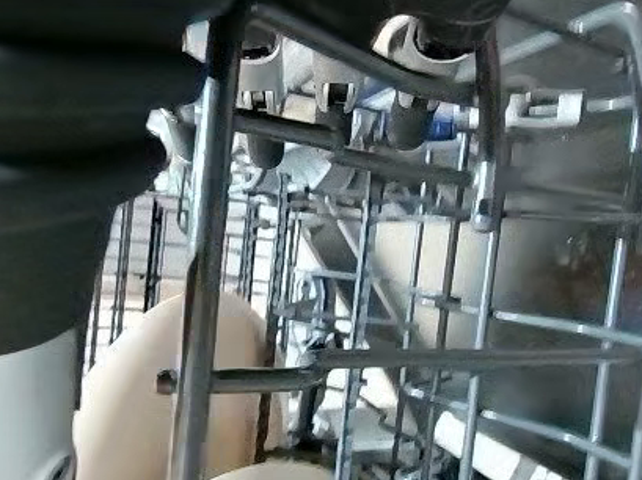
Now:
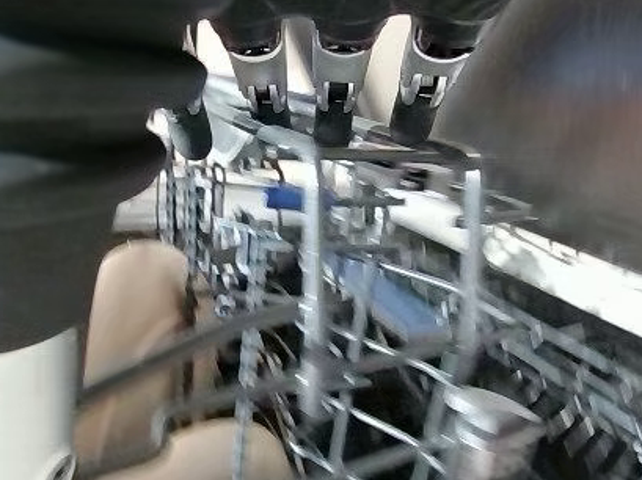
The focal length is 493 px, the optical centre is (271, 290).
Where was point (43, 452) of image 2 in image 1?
on the gripper
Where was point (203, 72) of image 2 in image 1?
on the gripper
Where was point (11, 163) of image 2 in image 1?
on the gripper
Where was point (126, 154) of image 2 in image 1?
on the gripper
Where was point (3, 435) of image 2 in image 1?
on the gripper
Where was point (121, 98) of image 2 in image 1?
on the gripper
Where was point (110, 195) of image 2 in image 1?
on the gripper
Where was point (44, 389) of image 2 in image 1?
on the gripper
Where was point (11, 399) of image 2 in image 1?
on the gripper
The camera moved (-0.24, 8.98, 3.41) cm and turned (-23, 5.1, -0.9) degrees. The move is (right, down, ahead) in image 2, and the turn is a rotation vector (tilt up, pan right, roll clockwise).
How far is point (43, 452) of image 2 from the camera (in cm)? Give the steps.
Same point in image 1: it moves with the camera, so can't triangulate
Depth: about 8.4 cm
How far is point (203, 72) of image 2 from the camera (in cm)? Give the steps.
Same point in image 1: it moves with the camera, so can't triangulate
Depth: about 6.5 cm
